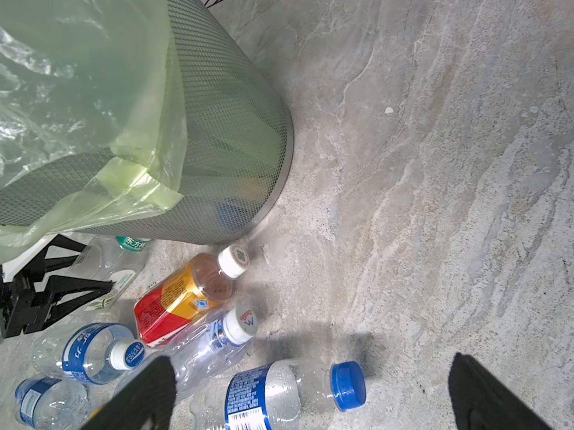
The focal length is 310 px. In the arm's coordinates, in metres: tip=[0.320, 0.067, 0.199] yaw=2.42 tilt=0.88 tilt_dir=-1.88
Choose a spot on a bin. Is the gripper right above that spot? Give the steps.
Bin: pixel (219, 140)
Spot straight below the gripper: (407, 334)
Gap right in the image ≈ -0.120 m
Gap up in the image ≈ 0.141 m
Image right, in the arm's axes = (cos(yaw), sin(yaw)) = (cos(2.42), sin(2.42)) = (-0.751, 0.661)
Image up, in the arm's axes = (-sin(yaw), cos(yaw)) = (-0.661, -0.751)
Move = gap right * image right + gap up * image up = -0.120 * (-0.751, 0.661) + 0.141 * (-0.661, -0.751) = (-0.003, -0.185) m
Target = tip + move = (0.320, 0.067) + (-0.003, -0.185) = (0.317, -0.118) m
Length of the move = sqrt((-0.003)^2 + (-0.185)^2) = 0.185 m
Lined up (within 0.02 m)? 0.185 >= 0.02, so no
